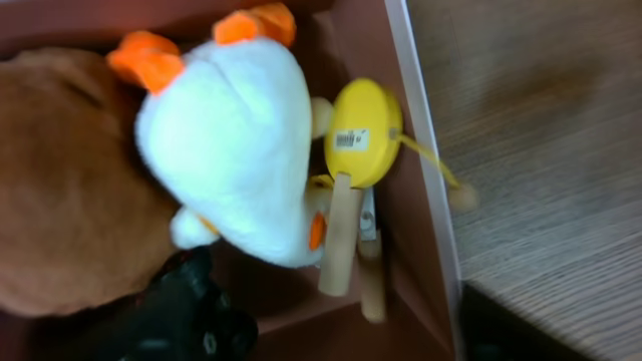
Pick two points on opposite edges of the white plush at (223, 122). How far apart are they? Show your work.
Physical size: about 9.2 cm
Endpoints: (207, 42), (250, 253)
Size in the image = sqrt((250 - 207)^2 + (253 - 42)^2) = 215 px
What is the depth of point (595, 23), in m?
0.224
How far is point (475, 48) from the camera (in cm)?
21.3
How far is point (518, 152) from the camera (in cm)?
22.8
